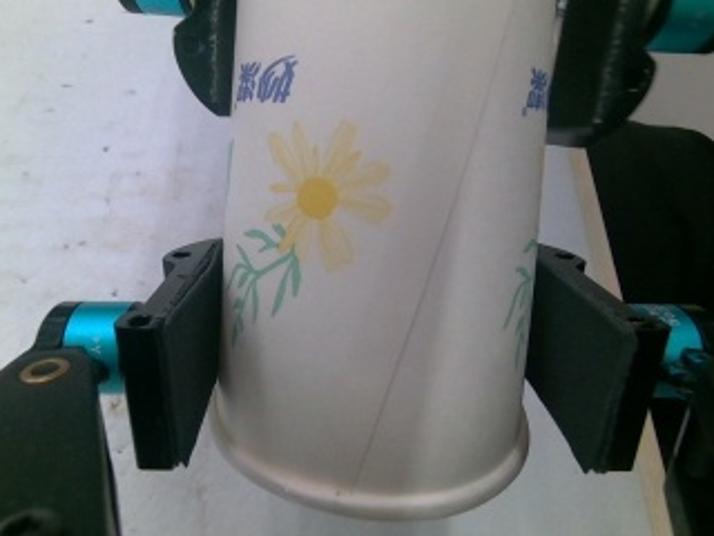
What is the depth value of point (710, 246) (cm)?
30.9 centimetres.
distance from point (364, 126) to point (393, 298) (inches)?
0.9 inches.
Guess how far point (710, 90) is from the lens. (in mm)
911 millimetres.
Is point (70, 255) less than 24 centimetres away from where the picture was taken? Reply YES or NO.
YES.
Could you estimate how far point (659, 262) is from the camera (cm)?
30.7 centimetres.
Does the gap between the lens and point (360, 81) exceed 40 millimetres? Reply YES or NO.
YES.
